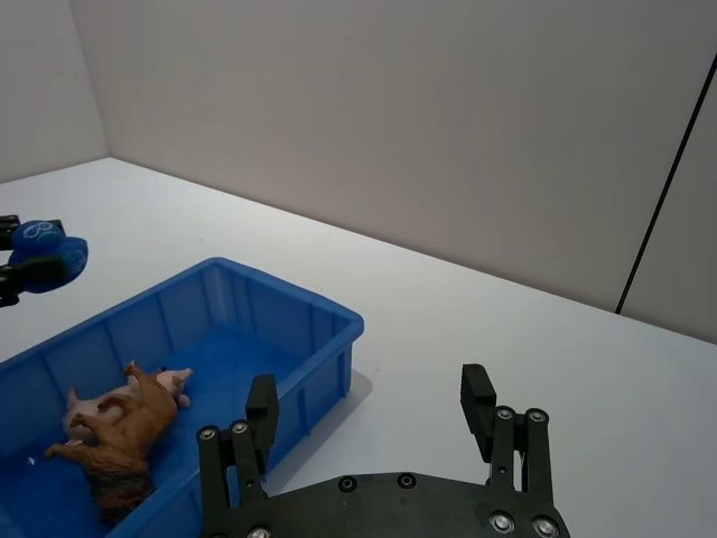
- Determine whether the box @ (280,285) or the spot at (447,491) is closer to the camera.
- The spot at (447,491).
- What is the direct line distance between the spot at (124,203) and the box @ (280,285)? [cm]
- Approximately 45.6 centimeters.
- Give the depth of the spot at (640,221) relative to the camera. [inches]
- Approximately 16.5 inches.
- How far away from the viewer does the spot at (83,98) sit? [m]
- Approximately 0.819 meters.
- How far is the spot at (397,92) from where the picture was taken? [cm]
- Approximately 50.2 centimeters.
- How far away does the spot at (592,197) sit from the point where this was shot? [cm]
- Approximately 43.5 centimeters.
